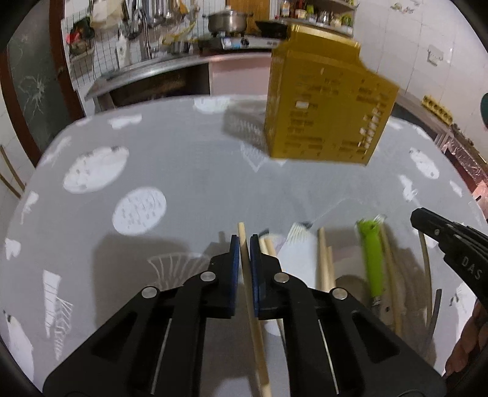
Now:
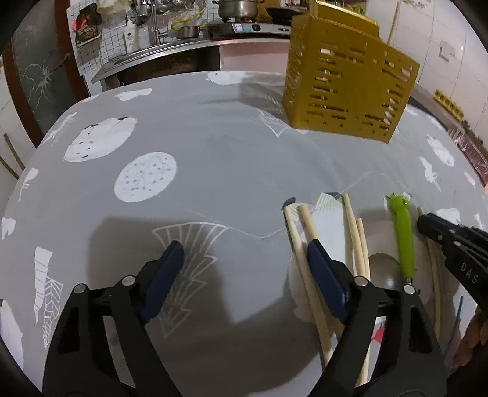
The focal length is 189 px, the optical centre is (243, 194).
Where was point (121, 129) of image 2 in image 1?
[114, 160]
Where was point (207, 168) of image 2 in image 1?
[192, 204]
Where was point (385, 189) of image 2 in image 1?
[356, 215]
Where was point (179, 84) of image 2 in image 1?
[167, 112]
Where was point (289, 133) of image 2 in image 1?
[267, 166]
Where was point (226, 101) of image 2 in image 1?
[210, 132]
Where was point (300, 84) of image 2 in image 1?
[276, 119]
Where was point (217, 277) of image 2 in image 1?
hidden
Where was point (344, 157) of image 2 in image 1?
[319, 186]
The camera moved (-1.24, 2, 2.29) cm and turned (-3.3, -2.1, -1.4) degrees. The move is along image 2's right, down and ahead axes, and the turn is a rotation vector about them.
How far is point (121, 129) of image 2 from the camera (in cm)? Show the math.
Match in image 1: (114, 160)
Lens distortion: too large to triangulate
Estimated depth ~ 19.5 cm
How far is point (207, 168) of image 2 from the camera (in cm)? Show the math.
Match in image 1: (192, 204)
Lens distortion: small
Corrected for the turn = (192, 204) rotated by (3.3, 2.1, 1.4) degrees = (199, 192)
Shift in y = 192 - 168 = 24 px
Pixels from centre = 192 - 194 = -2 px
Depth = (focal length * move down - pixels from centre * move ahead) / shift = (189 * 2 - (-2) * 2.29) / 24 = (378 - (-4.58)) / 24 = 382.58 / 24 = 15.9 cm
